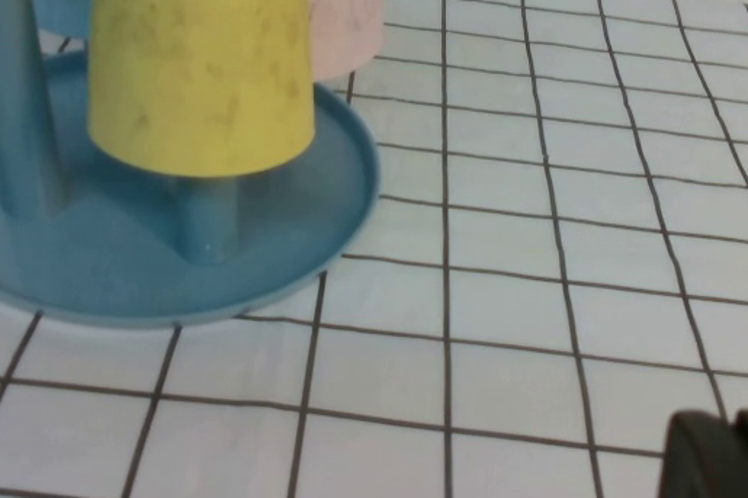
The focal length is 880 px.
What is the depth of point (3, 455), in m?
0.269
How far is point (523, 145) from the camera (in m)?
0.423
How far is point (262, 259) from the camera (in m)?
0.341
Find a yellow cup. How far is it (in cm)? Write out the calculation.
Pixel: (201, 74)
Endpoints: (92, 23), (307, 23)
Size in the image = 307 - 92 = 215 px
Actual size ~ 6.5 cm
Depth = focal length * actual size / size in the image = 880 * 6.5 / 215 = 26.6 cm
